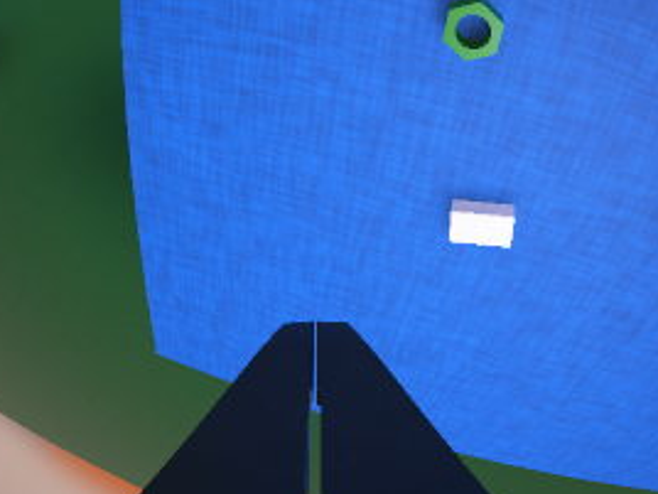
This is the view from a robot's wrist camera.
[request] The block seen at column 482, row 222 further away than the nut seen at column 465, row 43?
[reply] yes
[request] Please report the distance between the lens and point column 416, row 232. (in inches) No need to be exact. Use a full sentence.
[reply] Relative to the camera, point column 416, row 232 sits at a depth of 16 inches.
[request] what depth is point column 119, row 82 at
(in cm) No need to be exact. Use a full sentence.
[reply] The z-distance from the camera to point column 119, row 82 is 149 centimetres.
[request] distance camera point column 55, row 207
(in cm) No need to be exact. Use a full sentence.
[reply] The distance between the lens and point column 55, row 207 is 197 centimetres.
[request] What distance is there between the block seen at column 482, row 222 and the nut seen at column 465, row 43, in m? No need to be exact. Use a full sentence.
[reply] The direct distance between the block seen at column 482, row 222 and the nut seen at column 465, row 43 works out to 0.13 metres.
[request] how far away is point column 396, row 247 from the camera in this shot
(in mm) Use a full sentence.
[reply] Point column 396, row 247 sits 415 millimetres from the camera.
